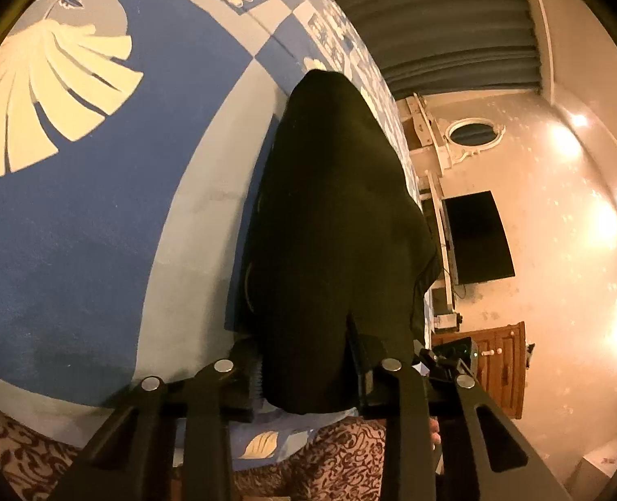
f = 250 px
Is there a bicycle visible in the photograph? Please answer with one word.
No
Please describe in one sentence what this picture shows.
A wide-angle view shows a dark piece of folded cloth lying on a blue and pale patterned cover, with black gripper fingers in the foreground and a room with a wall-mounted screen in the background.
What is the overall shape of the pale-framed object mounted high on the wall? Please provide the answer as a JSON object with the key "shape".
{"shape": "oval"}
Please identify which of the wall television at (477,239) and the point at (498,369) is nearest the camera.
the point at (498,369)
